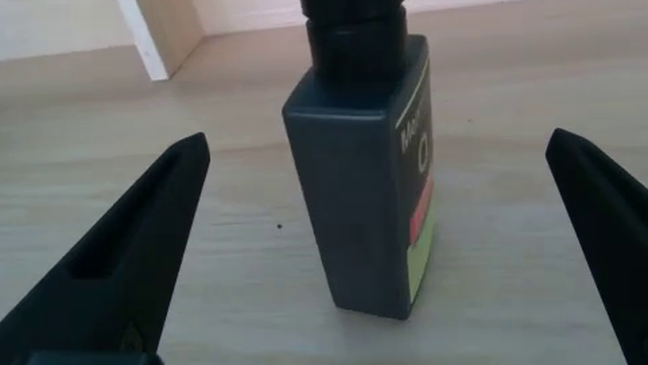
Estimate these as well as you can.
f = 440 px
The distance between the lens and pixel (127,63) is 0.483 m.
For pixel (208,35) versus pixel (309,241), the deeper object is pixel (208,35).
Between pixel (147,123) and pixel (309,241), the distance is 0.206 m.
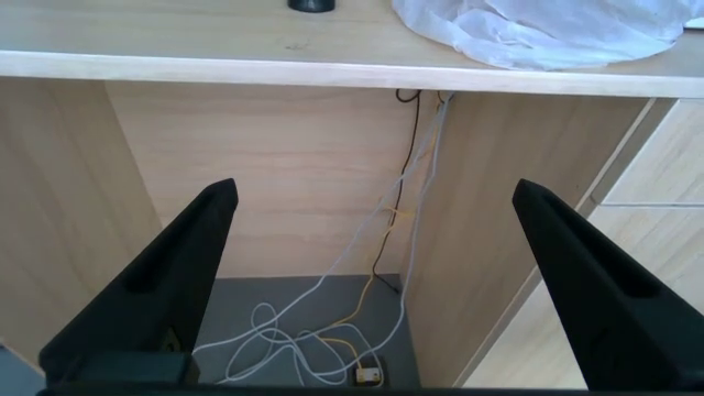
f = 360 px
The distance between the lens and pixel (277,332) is 1.126 m.
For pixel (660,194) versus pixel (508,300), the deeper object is pixel (508,300).
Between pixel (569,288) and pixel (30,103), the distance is 0.751 m.
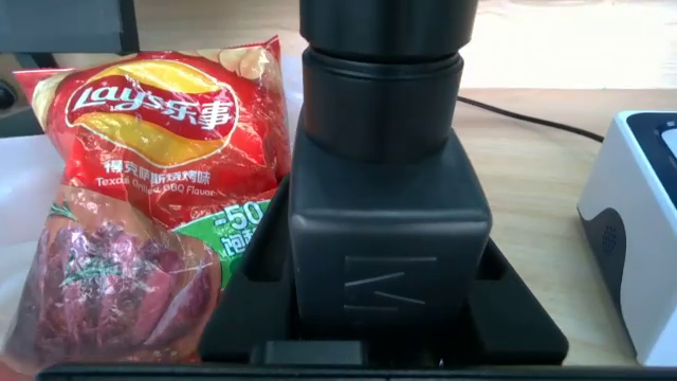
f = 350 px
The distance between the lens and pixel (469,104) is 0.400 m.
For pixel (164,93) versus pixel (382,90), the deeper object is pixel (164,93).
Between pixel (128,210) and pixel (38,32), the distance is 0.317 m.
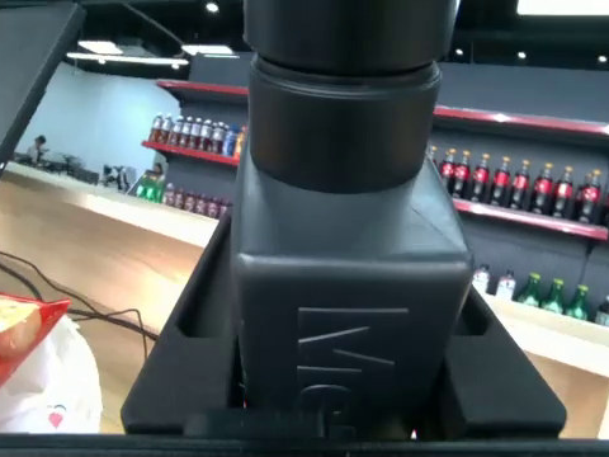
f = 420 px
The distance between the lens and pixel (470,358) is 0.079 m.
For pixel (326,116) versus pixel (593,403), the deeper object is pixel (593,403).
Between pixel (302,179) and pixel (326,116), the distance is 0.012 m.
